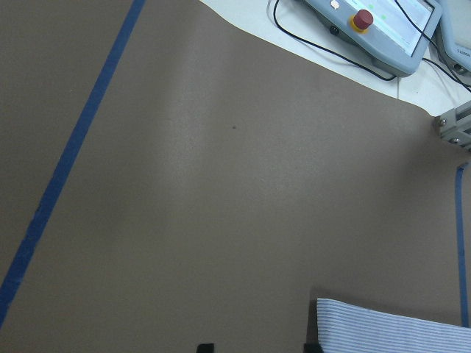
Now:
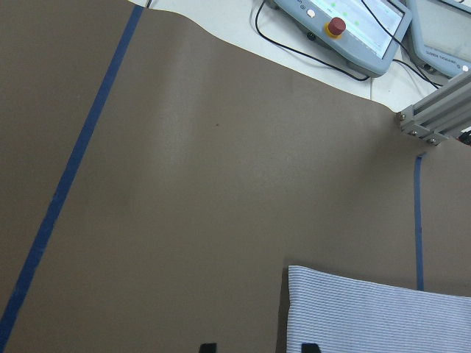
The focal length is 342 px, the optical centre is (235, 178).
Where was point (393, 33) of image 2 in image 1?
[422, 29]
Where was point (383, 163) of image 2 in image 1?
[422, 175]
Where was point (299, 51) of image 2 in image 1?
[320, 46]
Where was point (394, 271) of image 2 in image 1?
[435, 302]
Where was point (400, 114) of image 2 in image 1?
[440, 118]
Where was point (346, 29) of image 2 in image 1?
[373, 23]
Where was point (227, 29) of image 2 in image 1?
[243, 20]
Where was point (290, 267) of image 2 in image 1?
[319, 300]
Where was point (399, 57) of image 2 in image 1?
[428, 56]
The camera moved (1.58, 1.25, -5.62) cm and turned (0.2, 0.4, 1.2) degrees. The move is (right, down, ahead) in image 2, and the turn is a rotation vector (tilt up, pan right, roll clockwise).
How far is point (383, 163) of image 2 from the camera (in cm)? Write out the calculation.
Same point in image 1: (422, 175)
Lens distortion: small
With the camera's turn undone = (422, 175) rotated by (-0.2, -0.4, -1.2) degrees = (419, 172)
Disparity in x = 419 - 383 = 36 px
Pixels from centre = 419 - 235 = 184 px
Depth = (focal length · move right - pixels from centre · move ahead) / disparity = (342 · 1.58 - 184 · (-5.62)) / 36 = (540.36 - (-1034.08)) / 36 = 1574.44 / 36 = 43.7 cm
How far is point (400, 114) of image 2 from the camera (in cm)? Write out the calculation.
Same point in image 1: (440, 118)
Lens distortion: small
With the camera's turn undone = (440, 118) rotated by (-0.2, -0.4, -1.2) degrees = (435, 115)
Disparity in x = 435 - 400 = 35 px
Pixels from centre = 435 - 235 = 200 px
Depth = (focal length · move right - pixels from centre · move ahead) / disparity = (342 · 1.58 - 200 · (-5.62)) / 35 = (540.36 - (-1124)) / 35 = 1664.36 / 35 = 47.6 cm
